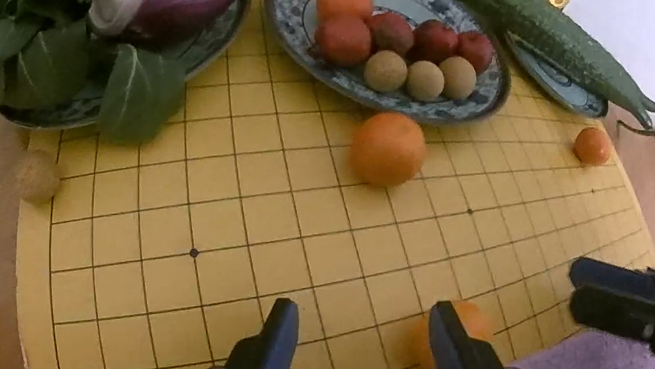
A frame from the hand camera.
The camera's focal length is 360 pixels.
Operator: If the robot picked up the orange at (390,147), would it need to carry it left or right to reach the yellow grid board at (248,179)?
Robot: left
Operator: If the blue patterned fruit plate at (290,6) stays put, which way does the orange at (390,147) go to reach it, right or left?
Robot: left
Operator: Relative to where the blue patterned fruit plate at (290,6) is in the frame, is the orange at (390,147) up or down?
Robot: down
